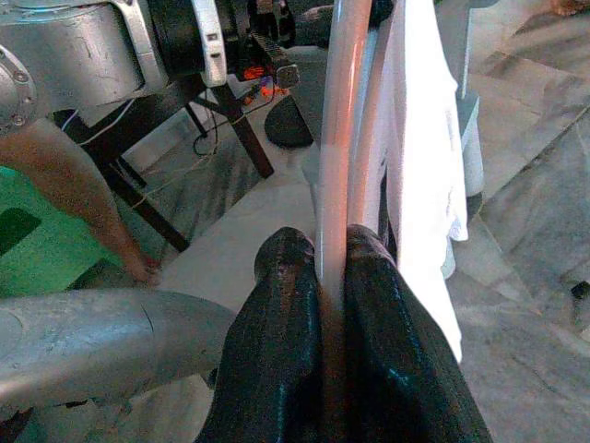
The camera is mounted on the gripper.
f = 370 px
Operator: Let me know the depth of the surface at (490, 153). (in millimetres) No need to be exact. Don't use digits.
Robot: Nine hundred seventy-eight millimetres
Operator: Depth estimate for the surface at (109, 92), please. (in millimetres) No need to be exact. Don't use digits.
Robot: Two hundred twelve millimetres
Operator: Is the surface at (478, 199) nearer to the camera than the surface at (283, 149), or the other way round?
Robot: The surface at (478, 199)
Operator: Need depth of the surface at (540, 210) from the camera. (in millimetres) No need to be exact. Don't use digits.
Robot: Eight hundred fifty-six millimetres
